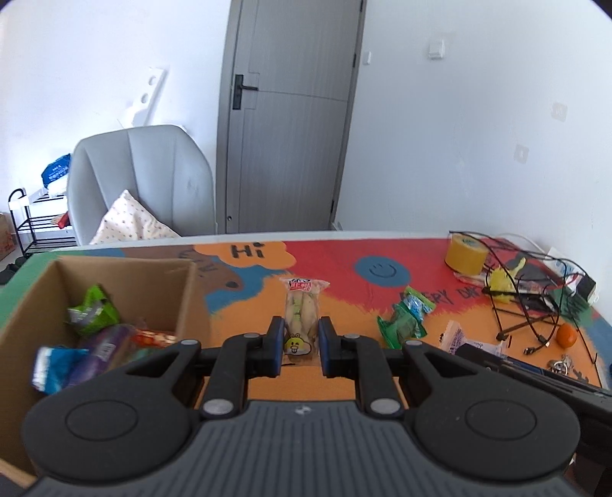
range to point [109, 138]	65.9 centimeters.
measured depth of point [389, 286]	40.9 centimeters.
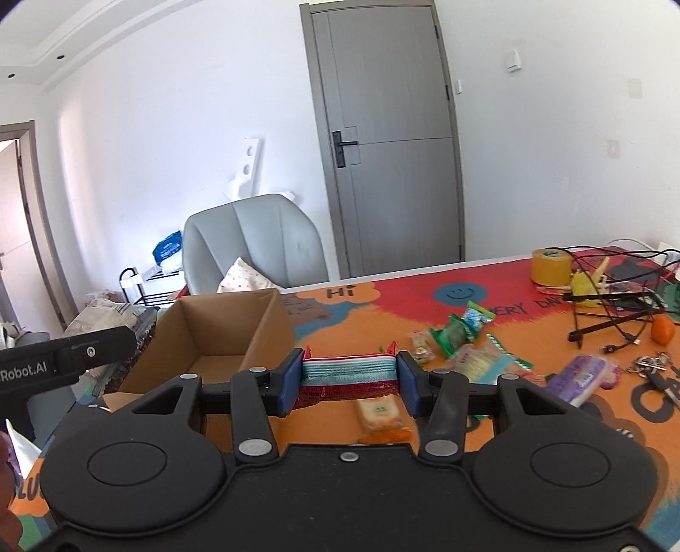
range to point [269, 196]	107.3 centimeters.
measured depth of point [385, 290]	57.8 centimeters.
